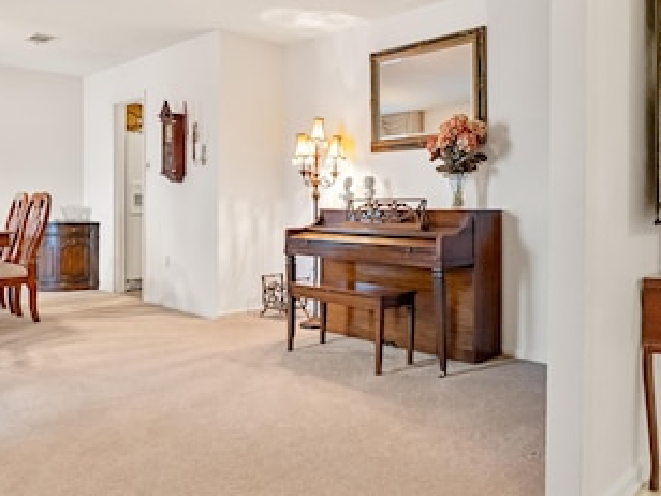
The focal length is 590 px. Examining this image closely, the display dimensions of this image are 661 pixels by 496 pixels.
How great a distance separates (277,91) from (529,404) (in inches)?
149

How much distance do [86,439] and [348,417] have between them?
1.07m

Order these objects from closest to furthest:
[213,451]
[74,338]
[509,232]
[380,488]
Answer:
[380,488] → [213,451] → [509,232] → [74,338]

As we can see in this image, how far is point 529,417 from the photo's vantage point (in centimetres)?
260

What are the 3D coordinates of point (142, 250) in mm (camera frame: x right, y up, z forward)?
(-1956, -12, 6891)

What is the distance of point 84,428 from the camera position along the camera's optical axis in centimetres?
278

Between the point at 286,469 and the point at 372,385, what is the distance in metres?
1.04

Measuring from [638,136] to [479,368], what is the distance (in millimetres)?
1951

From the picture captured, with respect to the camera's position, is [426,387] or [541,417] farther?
[426,387]

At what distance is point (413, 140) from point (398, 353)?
1.54 metres

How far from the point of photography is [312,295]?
3728mm

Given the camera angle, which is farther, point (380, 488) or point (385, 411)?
point (385, 411)

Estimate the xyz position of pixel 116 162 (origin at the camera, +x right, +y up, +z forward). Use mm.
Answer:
(-2214, 940, 6854)

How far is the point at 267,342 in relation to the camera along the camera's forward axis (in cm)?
429

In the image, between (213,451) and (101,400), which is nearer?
(213,451)

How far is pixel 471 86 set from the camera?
12.7 feet

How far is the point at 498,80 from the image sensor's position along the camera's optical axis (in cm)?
371

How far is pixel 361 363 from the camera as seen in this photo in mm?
3637

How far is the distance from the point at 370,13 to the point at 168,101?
2276mm

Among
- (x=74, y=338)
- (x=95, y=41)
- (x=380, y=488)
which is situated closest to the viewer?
(x=380, y=488)

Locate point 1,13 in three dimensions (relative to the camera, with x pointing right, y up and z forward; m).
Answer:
(-2.44, 1.80, 4.99)

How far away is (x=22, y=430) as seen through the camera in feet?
9.18

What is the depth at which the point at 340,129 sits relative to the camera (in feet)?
16.1
